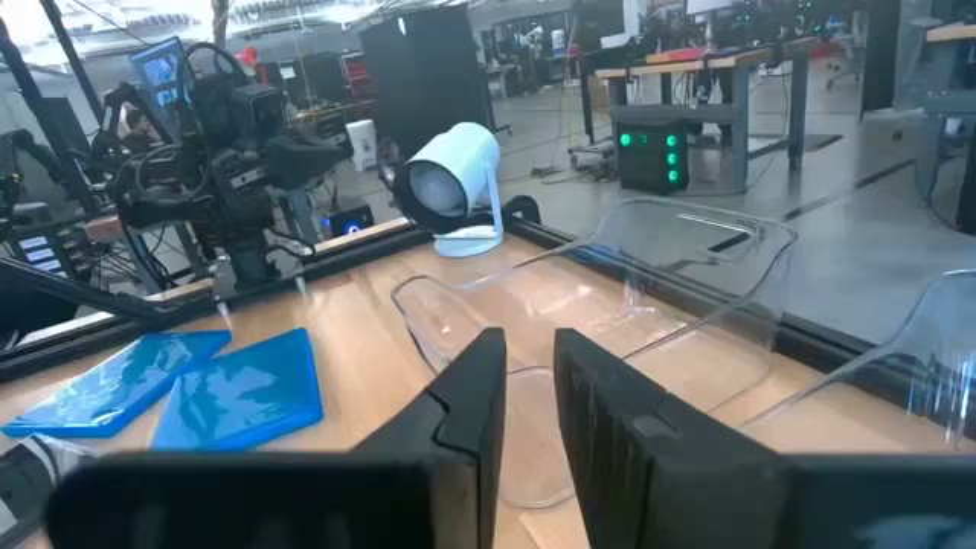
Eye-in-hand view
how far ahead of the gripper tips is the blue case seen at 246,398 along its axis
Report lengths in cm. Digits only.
28
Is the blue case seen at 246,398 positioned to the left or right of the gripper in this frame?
left
